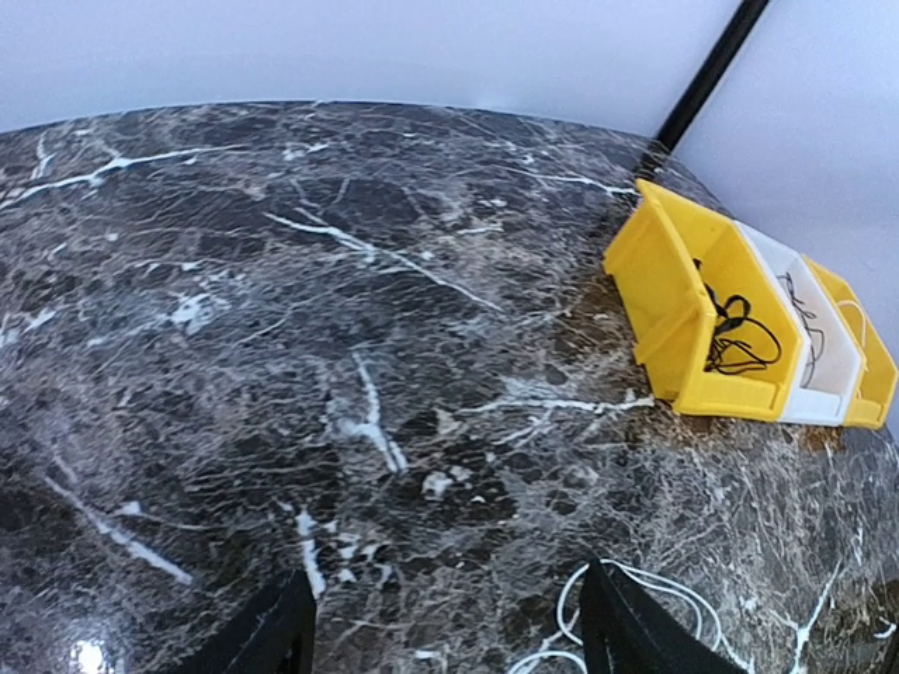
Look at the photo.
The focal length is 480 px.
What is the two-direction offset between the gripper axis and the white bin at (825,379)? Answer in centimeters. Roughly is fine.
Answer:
It's 36 centimeters to the right and 9 centimeters down in the gripper's frame.
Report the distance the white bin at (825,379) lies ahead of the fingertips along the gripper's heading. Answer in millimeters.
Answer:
Approx. 240 millimeters.
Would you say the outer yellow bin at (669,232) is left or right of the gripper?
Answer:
Right for the outer yellow bin at (669,232).
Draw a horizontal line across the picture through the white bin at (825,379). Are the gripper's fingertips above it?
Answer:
Nope.
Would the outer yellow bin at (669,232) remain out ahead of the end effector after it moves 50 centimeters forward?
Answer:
nope
